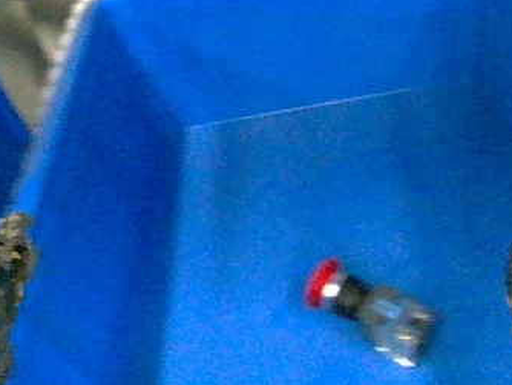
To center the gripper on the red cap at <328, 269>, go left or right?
Right.
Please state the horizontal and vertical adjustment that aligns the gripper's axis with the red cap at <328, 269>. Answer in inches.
Right: 2.9 inches, down: 9.9 inches.
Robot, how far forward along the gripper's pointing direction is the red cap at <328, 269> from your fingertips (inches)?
9.9 inches.
